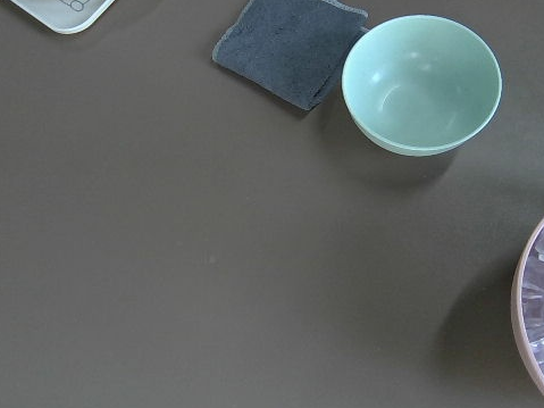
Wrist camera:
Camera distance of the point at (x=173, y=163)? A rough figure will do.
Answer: ~0.52 m.
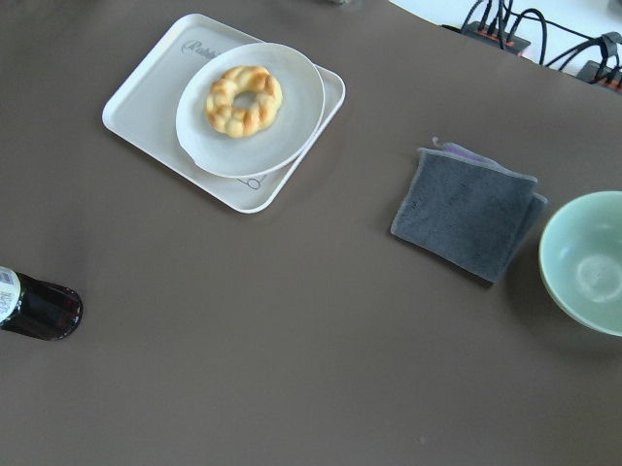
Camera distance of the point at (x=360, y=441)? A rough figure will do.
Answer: ~0.44 m.
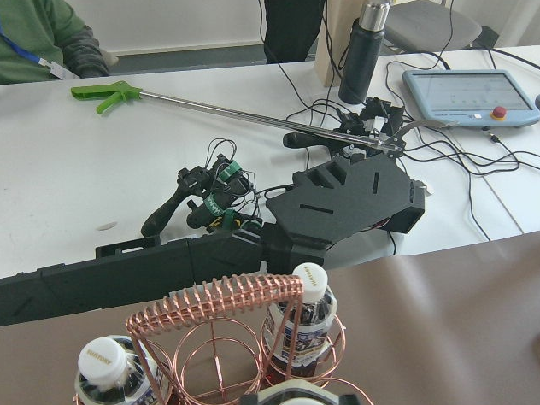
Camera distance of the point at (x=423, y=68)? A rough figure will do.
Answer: ~1.12 m.
